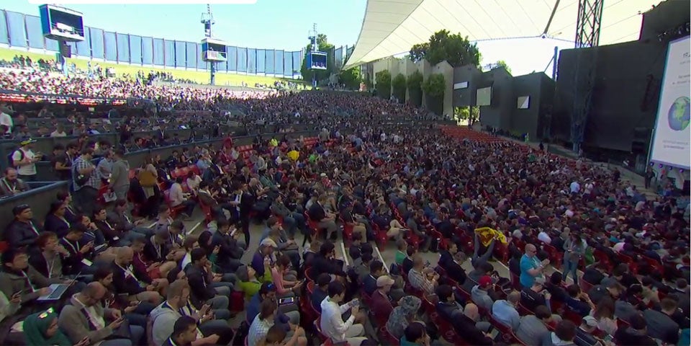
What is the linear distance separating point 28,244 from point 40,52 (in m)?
83.9

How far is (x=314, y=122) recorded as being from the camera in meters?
27.3

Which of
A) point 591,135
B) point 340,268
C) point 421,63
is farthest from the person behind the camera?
point 421,63

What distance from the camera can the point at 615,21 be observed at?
36031 millimetres

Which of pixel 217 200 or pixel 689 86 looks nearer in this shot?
pixel 217 200

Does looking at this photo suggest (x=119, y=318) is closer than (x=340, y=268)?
Yes

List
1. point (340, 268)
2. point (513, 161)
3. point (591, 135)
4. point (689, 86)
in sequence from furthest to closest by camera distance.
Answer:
point (591, 135)
point (513, 161)
point (689, 86)
point (340, 268)

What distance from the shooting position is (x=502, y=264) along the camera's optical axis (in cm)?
796

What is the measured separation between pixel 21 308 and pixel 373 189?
335 inches

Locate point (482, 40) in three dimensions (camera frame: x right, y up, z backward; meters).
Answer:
(17.81, 17.25, -53.03)

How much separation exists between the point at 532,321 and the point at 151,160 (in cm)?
912

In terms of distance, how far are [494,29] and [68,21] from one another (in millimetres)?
50029

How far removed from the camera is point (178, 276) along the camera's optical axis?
4.20m

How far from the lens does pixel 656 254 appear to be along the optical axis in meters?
7.46

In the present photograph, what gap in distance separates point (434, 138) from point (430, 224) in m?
19.0

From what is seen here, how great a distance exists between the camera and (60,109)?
20.1m

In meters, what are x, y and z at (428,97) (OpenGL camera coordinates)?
(9.57, 8.66, -47.00)

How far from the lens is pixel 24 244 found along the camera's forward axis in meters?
4.50

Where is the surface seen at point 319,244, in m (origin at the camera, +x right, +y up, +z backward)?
(-0.37, -1.01, -5.82)

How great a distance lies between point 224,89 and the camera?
59906mm

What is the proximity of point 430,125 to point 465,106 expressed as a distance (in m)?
9.81

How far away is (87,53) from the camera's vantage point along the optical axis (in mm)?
77875

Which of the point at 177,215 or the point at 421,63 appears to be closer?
the point at 177,215
